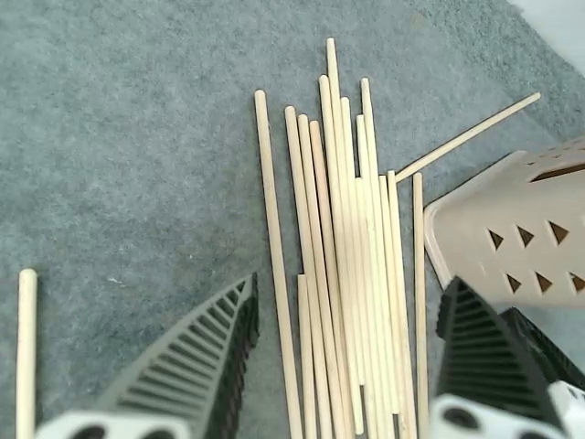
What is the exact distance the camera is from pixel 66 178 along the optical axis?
0.551ft

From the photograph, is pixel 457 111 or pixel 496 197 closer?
pixel 496 197

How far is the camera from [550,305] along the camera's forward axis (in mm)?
208

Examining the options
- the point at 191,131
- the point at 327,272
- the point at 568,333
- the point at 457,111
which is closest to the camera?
the point at 191,131

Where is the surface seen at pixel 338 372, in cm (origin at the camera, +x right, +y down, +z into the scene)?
(2.5, 8.0, 21.8)

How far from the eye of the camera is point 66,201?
0.17 m

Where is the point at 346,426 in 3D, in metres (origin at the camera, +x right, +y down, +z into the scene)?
(0.029, 0.107, 0.215)

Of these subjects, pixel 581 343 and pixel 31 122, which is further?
pixel 581 343

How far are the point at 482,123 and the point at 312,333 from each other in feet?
0.69

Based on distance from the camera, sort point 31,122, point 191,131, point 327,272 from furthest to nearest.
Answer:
point 327,272 → point 191,131 → point 31,122

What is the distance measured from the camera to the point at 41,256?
0.16 meters

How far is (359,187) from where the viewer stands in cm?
23.8

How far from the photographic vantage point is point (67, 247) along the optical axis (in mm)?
165

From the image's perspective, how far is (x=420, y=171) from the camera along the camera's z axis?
0.27m

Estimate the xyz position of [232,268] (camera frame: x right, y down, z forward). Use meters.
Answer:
(-0.028, 0.023, 0.198)

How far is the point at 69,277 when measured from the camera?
164 mm

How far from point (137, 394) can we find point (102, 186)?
116 millimetres

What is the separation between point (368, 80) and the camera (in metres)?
0.26

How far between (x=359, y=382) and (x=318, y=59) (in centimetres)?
18.4

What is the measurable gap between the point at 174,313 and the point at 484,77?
290 mm

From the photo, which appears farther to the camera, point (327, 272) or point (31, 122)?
point (327, 272)

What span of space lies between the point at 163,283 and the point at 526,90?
1.109ft

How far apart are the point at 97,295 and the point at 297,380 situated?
4.07 inches
